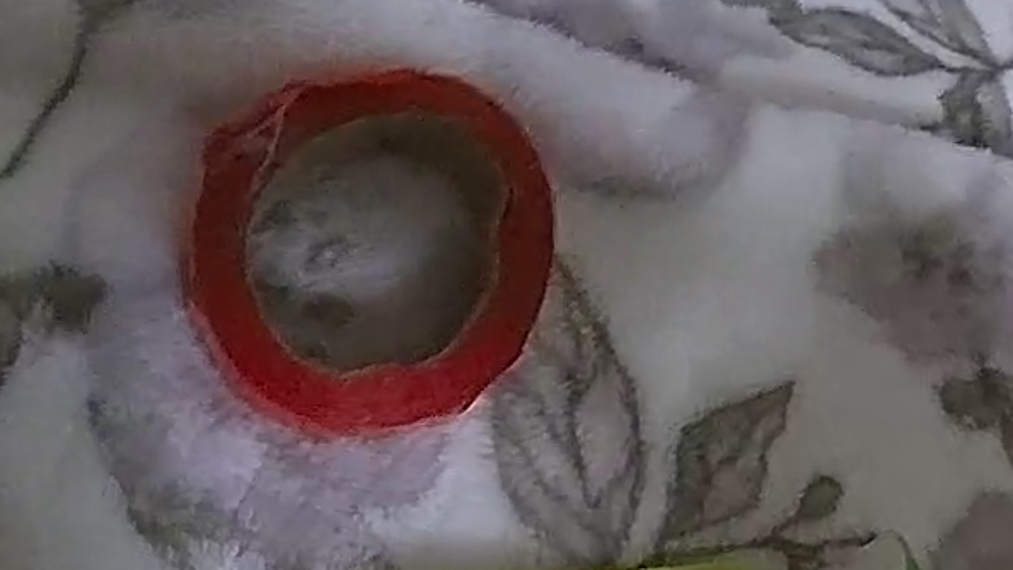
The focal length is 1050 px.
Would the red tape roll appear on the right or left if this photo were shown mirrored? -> Right
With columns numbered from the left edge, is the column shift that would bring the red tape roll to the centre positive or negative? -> Positive
